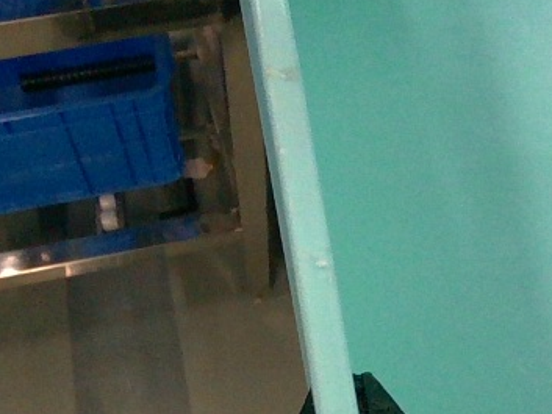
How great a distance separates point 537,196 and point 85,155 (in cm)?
77.0

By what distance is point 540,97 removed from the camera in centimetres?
17.3

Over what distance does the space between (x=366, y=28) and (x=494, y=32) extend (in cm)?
3.5

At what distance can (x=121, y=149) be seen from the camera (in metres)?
0.860

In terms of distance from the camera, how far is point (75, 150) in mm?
852

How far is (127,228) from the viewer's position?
0.962 metres

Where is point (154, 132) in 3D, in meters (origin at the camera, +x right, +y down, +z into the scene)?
(-0.160, -0.098, 0.848)

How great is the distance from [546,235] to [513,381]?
0.041 meters

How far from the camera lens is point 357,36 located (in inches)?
6.87

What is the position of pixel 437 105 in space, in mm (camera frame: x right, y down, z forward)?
(43, -27, 171)

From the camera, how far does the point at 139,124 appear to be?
2.752 ft

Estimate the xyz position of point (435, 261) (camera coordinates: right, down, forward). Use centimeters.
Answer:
(4.2, 1.4, 16.5)

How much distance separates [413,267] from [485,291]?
21mm

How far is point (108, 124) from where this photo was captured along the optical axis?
83.3 centimetres

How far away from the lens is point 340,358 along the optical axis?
0.075 meters

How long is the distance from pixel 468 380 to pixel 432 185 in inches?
2.07

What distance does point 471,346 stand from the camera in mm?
163
